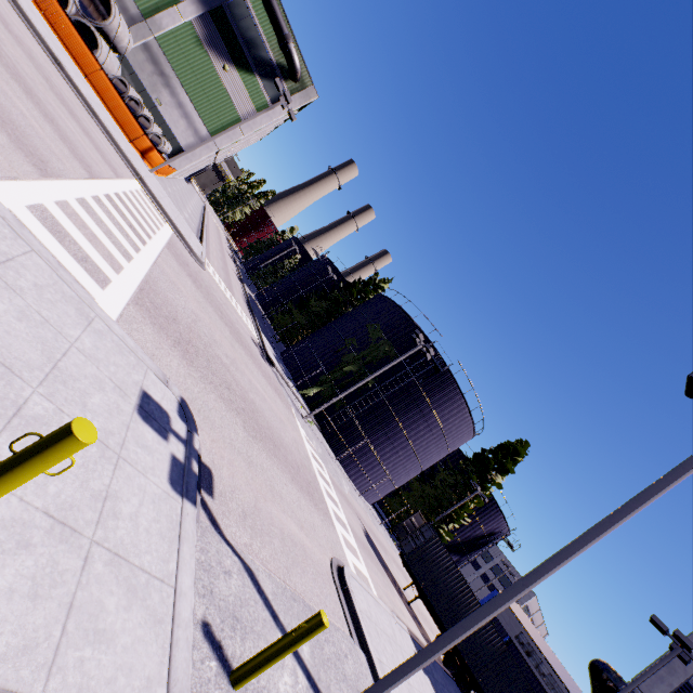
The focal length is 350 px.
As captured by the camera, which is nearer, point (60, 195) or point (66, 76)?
point (60, 195)

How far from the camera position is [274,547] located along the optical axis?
26.4 ft

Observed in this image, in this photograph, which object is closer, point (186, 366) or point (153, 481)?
point (153, 481)

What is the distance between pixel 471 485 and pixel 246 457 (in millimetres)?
33572

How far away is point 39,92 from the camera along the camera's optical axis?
11008mm

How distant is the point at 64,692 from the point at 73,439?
6.35ft

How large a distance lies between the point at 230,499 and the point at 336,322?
2906cm

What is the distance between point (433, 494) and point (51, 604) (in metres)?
37.0

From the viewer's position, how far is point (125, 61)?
84.8 feet

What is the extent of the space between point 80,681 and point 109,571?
2.95 feet

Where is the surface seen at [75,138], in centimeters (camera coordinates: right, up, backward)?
(-925, 711, -1182)

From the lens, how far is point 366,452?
96.7ft

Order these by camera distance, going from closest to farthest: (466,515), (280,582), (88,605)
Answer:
1. (88,605)
2. (280,582)
3. (466,515)

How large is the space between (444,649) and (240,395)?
9442mm

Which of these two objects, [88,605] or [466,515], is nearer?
[88,605]

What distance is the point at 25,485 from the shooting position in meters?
3.15

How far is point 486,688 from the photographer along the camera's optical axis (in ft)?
63.8

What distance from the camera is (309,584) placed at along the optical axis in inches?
343

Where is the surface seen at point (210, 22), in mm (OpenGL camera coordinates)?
(-10381, 24773, -26469)

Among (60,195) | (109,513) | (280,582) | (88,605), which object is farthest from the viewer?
(60,195)

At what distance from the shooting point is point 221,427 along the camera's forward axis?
923cm

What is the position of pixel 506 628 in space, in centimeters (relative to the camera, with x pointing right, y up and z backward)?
(2529, -4467, -5488)

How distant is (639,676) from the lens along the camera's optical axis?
14.8 meters
